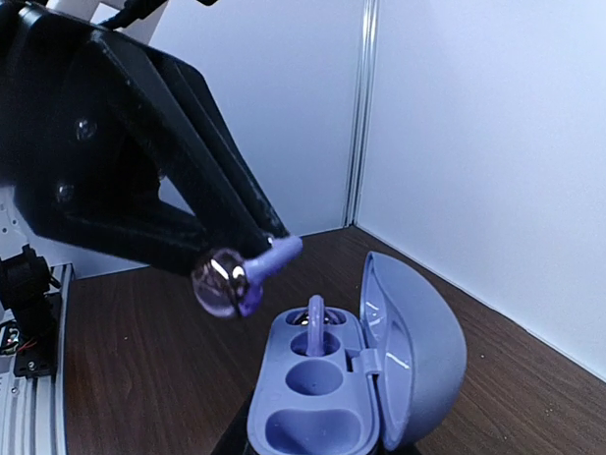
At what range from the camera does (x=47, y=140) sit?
74 mm

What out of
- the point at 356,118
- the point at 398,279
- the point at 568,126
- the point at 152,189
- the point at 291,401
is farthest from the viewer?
the point at 356,118

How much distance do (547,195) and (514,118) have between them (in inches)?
5.92

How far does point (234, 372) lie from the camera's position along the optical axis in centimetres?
40.3

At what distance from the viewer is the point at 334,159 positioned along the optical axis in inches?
33.39

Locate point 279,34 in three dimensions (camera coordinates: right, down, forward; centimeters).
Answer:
(-5.2, -41.8, 64.1)

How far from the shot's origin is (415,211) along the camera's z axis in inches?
28.98

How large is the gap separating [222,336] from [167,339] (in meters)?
0.08

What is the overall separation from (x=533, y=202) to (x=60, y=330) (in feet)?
2.70

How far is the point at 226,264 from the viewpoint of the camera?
0.264ft

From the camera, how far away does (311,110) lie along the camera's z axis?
75.8 cm

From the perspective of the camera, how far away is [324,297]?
0.58 meters

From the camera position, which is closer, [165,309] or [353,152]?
[165,309]

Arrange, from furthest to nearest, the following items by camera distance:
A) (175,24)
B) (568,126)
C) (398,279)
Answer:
(175,24), (568,126), (398,279)

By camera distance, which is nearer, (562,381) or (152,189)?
(152,189)

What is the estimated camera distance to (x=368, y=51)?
75.7 centimetres

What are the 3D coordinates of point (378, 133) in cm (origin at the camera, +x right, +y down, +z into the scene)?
(19.0, -23.7, 80.3)

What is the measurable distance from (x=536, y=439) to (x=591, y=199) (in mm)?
374

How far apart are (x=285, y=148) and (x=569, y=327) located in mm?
703

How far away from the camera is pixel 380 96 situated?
77.4 centimetres

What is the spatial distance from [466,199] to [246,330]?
48.4cm

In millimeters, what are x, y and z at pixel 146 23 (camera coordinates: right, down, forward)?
(-66, -86, 112)

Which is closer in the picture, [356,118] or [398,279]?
[398,279]
